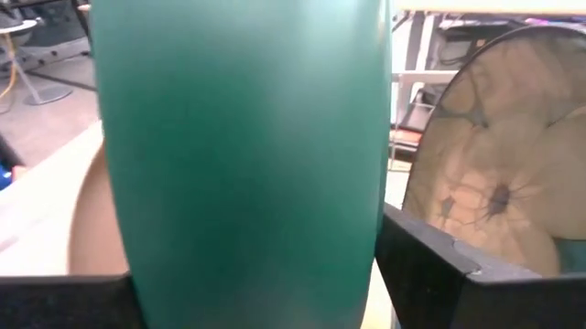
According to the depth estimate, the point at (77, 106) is 259 centimetres from the camera.
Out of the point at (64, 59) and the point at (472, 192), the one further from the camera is the point at (64, 59).
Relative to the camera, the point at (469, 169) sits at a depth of 20 centimetres.
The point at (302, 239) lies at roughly 6 centimetres from the camera.
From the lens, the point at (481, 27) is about 175 centimetres away.
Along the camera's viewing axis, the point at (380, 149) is 7 centimetres out.
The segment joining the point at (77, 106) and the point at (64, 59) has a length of 154 centimetres.
